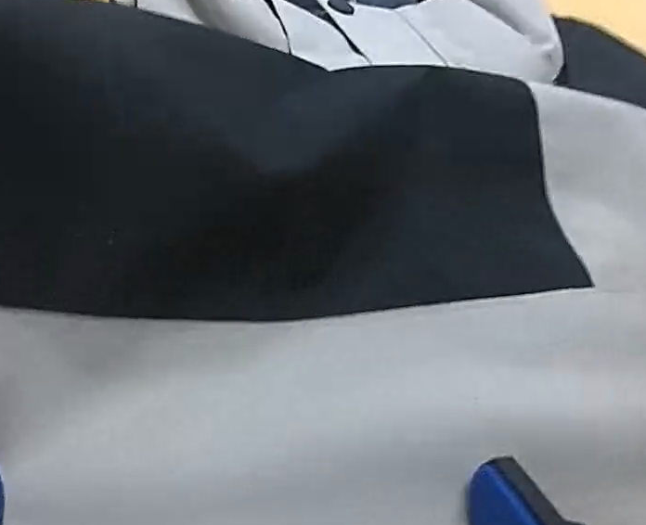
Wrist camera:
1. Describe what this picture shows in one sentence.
A close-up view of a light grey and black fabric garment, with blue and black gripper tips at the bottom edge and a bit of yellowish surface at the top.
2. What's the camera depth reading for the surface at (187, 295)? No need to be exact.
13 cm.
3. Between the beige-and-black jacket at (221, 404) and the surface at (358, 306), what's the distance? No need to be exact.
4 cm.
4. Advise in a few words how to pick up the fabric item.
Pinch a fold gently and lift slowly.
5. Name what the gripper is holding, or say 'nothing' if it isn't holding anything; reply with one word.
Nothing
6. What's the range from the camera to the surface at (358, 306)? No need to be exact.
15 cm.
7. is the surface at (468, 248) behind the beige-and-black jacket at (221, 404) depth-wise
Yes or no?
Yes.
